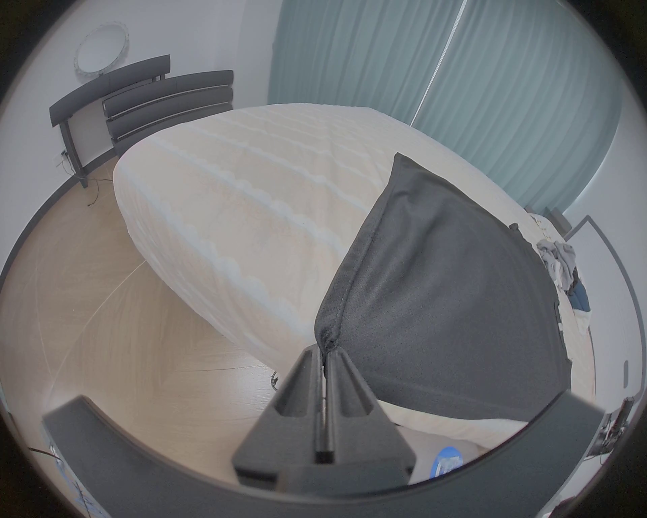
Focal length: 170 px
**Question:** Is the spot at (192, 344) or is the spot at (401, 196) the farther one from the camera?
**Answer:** the spot at (192, 344)

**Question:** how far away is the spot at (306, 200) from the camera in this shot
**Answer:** approx. 18.0 centimeters

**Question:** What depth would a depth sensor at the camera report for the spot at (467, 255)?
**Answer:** approx. 18.4 centimeters

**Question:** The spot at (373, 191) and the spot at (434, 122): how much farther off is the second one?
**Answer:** approx. 84.3 centimeters

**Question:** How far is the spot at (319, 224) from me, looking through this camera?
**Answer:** approx. 16.5 centimeters

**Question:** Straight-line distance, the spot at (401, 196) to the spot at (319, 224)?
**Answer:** approx. 13.0 centimeters

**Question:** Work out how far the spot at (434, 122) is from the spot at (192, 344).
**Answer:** approx. 202.9 centimeters

